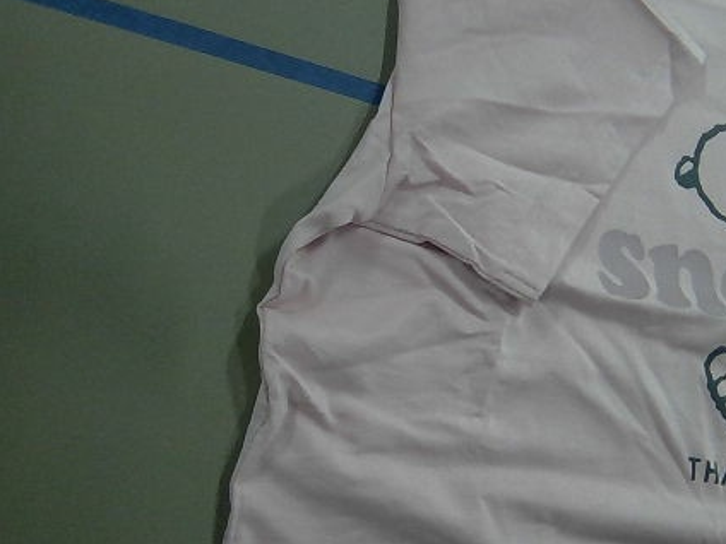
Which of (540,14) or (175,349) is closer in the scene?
(175,349)

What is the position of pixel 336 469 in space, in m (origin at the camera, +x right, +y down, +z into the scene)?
(-0.010, 0.075, 0.302)

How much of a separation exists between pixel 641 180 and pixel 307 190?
0.160 m

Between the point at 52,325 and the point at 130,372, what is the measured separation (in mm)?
32

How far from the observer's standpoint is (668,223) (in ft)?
1.215

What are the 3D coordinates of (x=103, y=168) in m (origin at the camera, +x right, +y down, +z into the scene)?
(-0.097, -0.039, 0.300)

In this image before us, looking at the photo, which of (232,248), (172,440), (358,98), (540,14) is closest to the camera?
(172,440)

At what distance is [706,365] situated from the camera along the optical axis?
0.360 m

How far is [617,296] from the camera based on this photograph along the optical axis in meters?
0.353

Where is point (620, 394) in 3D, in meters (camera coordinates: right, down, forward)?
(0.112, 0.053, 0.343)

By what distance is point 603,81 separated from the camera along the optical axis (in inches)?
14.80

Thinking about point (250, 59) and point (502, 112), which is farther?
point (502, 112)

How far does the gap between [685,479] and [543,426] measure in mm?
73

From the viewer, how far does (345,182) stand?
12.85 inches

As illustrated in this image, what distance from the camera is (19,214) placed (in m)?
0.288

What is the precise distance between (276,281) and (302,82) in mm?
86

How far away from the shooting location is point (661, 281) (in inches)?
14.24

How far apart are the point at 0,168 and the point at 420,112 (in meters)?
0.166

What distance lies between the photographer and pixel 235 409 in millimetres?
296

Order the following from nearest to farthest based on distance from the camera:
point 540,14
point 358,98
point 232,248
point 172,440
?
1. point 172,440
2. point 232,248
3. point 358,98
4. point 540,14

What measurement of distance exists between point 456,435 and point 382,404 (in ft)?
0.109

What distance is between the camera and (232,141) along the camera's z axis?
31.7 cm
